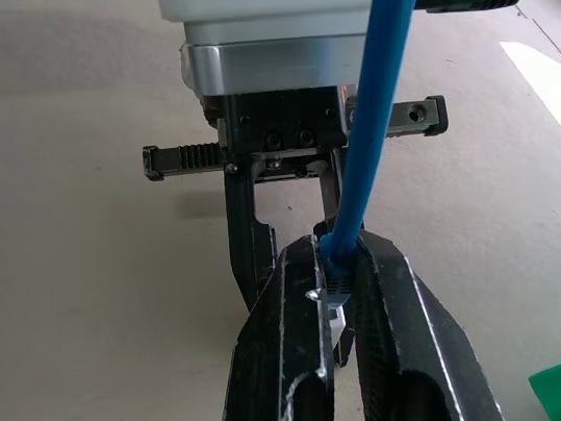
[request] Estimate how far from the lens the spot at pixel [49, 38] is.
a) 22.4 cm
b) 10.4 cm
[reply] a)
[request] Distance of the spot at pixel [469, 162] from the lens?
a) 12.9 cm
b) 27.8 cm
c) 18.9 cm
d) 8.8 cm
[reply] c)
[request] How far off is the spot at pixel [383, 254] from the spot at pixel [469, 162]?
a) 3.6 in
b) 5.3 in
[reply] b)
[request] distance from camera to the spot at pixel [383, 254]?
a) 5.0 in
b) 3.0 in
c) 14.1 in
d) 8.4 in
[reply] b)
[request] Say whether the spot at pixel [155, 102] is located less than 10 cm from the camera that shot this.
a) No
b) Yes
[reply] a)
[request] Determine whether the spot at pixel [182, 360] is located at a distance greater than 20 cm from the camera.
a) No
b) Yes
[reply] a)
